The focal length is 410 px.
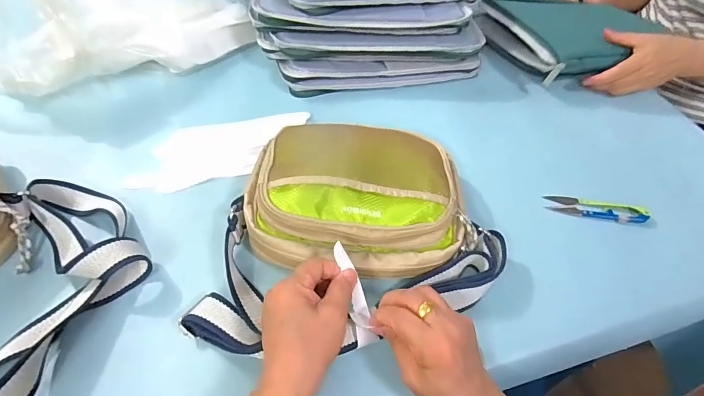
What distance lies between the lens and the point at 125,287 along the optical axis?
38.8 cm

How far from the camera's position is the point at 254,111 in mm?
566

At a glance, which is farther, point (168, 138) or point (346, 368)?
point (168, 138)

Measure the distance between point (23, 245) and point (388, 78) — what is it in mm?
482

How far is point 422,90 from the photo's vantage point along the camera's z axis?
620 millimetres

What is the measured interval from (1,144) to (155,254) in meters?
0.246

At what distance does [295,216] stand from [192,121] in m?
0.259

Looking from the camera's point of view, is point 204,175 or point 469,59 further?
point 469,59

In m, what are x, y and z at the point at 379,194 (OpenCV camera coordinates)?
(0.027, -0.004, 0.401)

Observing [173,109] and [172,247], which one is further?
[173,109]

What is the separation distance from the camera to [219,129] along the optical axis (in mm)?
532

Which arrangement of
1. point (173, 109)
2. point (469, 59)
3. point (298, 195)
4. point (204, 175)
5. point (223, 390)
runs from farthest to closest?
point (469, 59) > point (173, 109) > point (204, 175) > point (298, 195) > point (223, 390)

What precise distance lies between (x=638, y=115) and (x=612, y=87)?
57mm

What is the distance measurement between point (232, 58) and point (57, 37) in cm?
21.9

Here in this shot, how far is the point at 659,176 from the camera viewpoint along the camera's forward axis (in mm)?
568

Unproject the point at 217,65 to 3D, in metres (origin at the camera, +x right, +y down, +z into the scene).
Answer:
(-0.200, -0.197, 0.603)

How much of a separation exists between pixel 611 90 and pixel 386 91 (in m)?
0.343

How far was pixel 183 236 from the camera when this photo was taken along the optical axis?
0.430 m

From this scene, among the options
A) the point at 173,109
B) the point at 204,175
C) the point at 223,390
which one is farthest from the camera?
the point at 173,109

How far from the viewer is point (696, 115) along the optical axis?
84.6cm

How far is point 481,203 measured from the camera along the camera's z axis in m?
0.484

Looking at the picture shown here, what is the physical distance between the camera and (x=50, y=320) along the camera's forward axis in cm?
35.7

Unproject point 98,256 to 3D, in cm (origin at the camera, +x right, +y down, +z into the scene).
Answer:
(-22.6, 5.2, 36.3)
